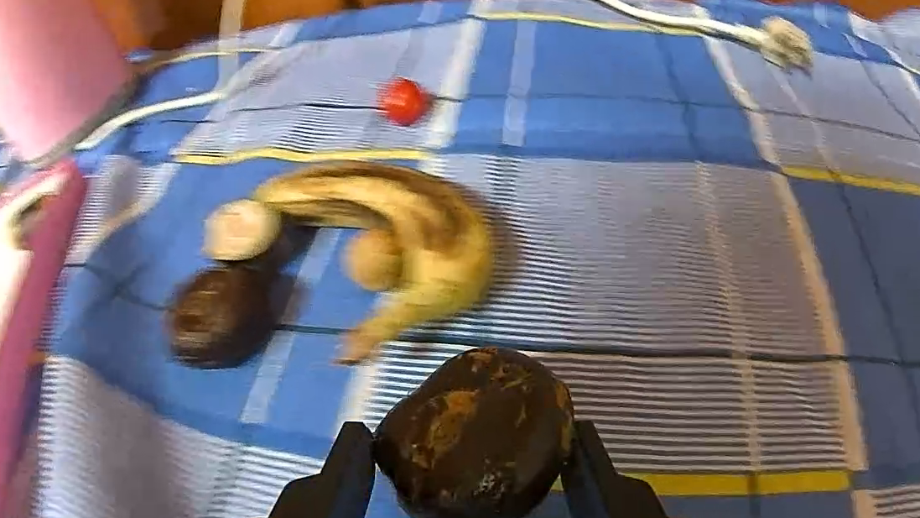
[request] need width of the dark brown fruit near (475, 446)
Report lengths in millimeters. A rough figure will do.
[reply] roughly 45 millimeters
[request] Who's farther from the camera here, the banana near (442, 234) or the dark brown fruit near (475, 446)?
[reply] the banana
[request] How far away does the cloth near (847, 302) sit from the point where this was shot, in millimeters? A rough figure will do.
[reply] roughly 167 millimeters
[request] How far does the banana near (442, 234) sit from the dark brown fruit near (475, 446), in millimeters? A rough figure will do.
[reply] roughly 98 millimeters
